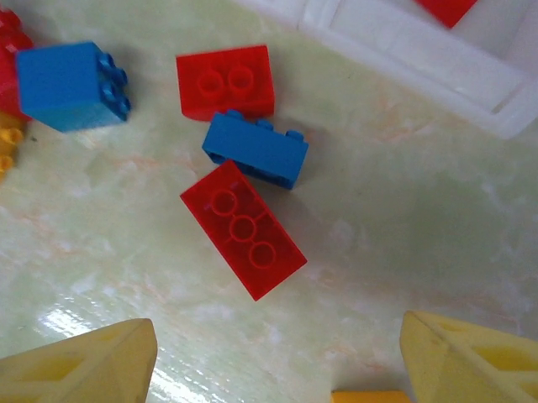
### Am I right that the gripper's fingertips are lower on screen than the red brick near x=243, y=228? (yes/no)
Yes.

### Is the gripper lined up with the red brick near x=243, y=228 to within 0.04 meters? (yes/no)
Yes.

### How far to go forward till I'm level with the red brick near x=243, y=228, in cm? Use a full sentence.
In the gripper's forward direction, the gap from the tips to the red brick near x=243, y=228 measures 7 centimeters.

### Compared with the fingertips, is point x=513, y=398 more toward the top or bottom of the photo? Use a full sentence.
Point x=513, y=398 is nearer the bottom of the photo than the fingertips.

